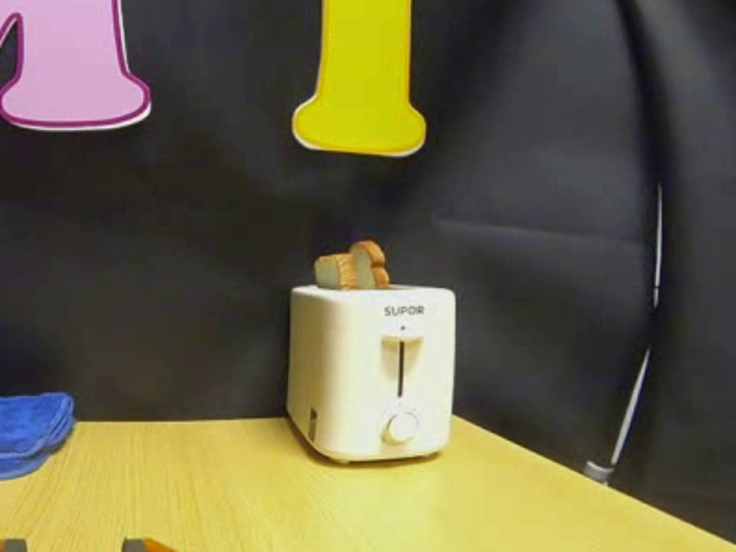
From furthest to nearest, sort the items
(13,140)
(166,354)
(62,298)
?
(166,354)
(62,298)
(13,140)

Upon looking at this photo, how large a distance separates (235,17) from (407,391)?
0.455 m

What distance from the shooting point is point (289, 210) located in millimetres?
661

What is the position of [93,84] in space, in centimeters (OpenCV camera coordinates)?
(-26.2, -22.8, 53.4)

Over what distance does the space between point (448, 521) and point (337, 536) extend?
8.7 cm

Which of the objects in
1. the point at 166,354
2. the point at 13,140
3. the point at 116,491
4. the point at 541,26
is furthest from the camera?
the point at 541,26

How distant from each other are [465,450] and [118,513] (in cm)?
34.6

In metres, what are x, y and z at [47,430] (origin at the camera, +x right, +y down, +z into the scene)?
(-0.298, 0.174, 0.496)

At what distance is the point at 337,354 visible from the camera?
53.0 cm

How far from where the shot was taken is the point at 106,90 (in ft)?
1.775

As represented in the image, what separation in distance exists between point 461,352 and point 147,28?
21.42 inches

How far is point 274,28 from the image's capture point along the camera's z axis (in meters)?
0.598

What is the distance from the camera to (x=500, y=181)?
2.338 feet

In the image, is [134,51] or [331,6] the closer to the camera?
[134,51]

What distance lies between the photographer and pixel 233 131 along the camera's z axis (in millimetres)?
611

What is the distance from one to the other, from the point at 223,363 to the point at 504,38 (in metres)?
0.565

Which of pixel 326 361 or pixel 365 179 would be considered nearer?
pixel 326 361

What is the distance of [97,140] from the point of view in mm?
552

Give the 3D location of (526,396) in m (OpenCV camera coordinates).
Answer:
(0.216, 0.162, 0.739)

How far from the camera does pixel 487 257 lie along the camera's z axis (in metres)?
0.724

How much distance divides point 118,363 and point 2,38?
430mm

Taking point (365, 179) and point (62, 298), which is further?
point (365, 179)

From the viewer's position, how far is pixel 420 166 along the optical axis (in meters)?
0.707
